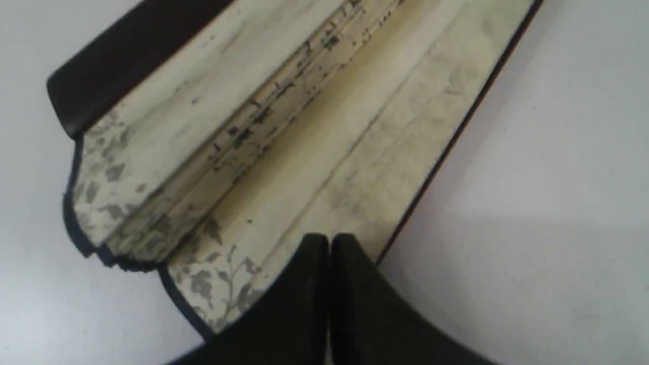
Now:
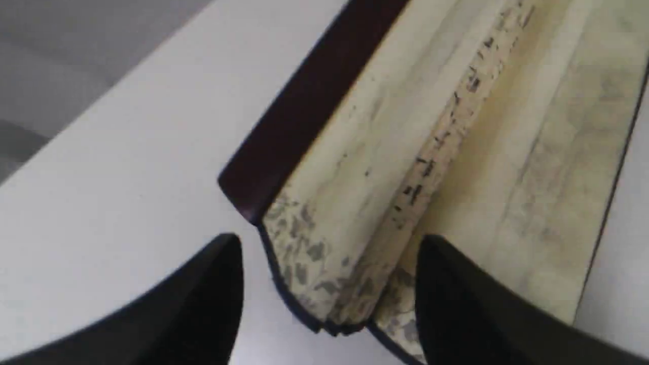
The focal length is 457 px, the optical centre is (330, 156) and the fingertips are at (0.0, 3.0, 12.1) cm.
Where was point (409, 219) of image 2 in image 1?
[229, 163]
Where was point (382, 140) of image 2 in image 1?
[222, 72]
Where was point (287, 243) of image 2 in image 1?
[95, 161]
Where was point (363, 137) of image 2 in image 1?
[209, 67]
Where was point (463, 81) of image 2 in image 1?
[318, 33]
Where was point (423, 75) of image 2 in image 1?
[281, 15]
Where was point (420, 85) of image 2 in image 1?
[275, 24]
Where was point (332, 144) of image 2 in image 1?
[180, 69]
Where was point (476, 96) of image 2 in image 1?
[331, 56]
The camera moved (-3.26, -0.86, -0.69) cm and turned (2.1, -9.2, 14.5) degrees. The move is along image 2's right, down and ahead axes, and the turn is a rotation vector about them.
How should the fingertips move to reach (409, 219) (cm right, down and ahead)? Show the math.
In image 1: (229, 163)
Lens distortion: small
Corrected for the turn = (229, 163) rotated by (-2.1, 9.2, -14.5) degrees = (310, 195)
Parallax in x = 310 − 409 = -99 px
Pixels from centre = 310 − 330 = -20 px
Depth = (focal length × move right − pixels from centre × move ahead) ÷ parallax = (457 × (-3.26) − (-20) × (-0.69)) ÷ (-99) = (-1489.82 − 13.8) ÷ (-99) = -1503.62 ÷ (-99) = 15.2 cm
Right of the camera = (x − centre x) × depth ÷ focal length = (409 − 330) × 15.2 ÷ 457 = 2.6 cm
Down from the camera = (y − centre y) × depth ÷ focal length = (219 − 156) × 15.2 ÷ 457 = 2.1 cm
From the fingertips = (right, down, depth) − fingertips = (2.6, 2.1, 15.2) − (0.0, 3.0, 12.1) = (2.6, -0.9, 3.1) cm
Between the fingers? no
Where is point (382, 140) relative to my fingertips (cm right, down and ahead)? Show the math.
In image 1: (222, 72)
Lens distortion: small
Corrected for the turn = (222, 72) rotated by (-2.1, 9.2, -14.5) degrees = (282, 111)
Parallax in x = 282 − 382 = -100 px
Pixels from centre = 282 − 330 = -48 px
Depth = (focal length × move right − pixels from centre × move ahead) ÷ parallax = (457 × (-3.26) − (-48) × (-0.69)) ÷ (-100) = (-1489.82 − 33.12) ÷ (-100) = -1522.94 ÷ (-100) = 15.2 cm
Right of the camera = (x − centre x) × depth ÷ focal length = (382 − 330) × 15.2 ÷ 457 = 1.7 cm
Down from the camera = (y − centre y) × depth ÷ focal length = (140 − 156) × 15.2 ÷ 457 = -0.5 cm
From the fingertips = (right, down, depth) − fingertips = (1.7, -0.5, 15.2) − (0.0, 3.0, 12.1) = (1.7, -3.5, 3.1) cm
Between the fingers? no
